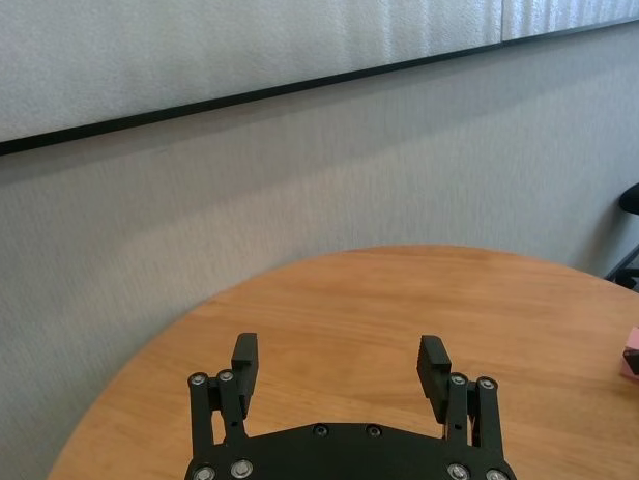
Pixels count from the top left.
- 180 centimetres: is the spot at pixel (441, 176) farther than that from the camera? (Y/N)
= N.
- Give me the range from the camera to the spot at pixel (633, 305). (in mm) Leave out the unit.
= 420
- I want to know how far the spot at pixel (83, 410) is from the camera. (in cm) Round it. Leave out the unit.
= 49
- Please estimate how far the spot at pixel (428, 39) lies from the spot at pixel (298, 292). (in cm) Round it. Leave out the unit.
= 46
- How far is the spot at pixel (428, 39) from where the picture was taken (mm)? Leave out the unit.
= 654
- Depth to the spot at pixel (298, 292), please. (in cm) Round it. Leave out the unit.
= 53
